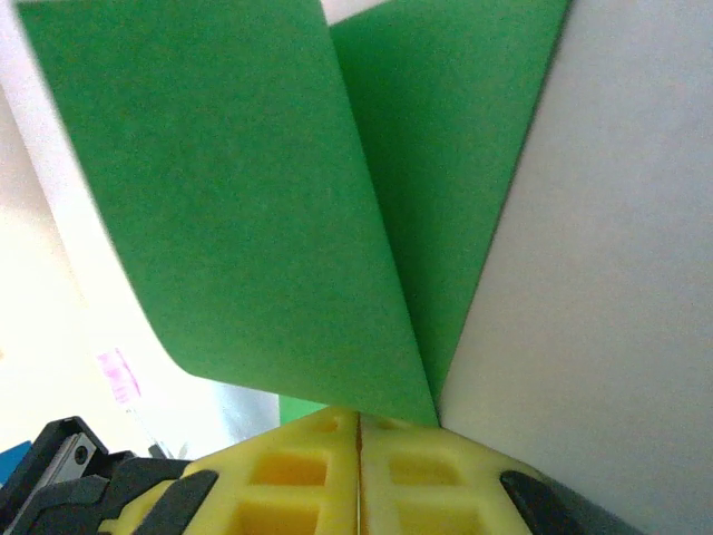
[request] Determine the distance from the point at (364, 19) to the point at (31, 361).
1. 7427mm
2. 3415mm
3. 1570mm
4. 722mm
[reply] 4.
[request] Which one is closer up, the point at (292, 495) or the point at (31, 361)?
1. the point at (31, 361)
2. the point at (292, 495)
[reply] 2.
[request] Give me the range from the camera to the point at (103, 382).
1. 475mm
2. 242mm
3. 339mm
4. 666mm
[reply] 4.
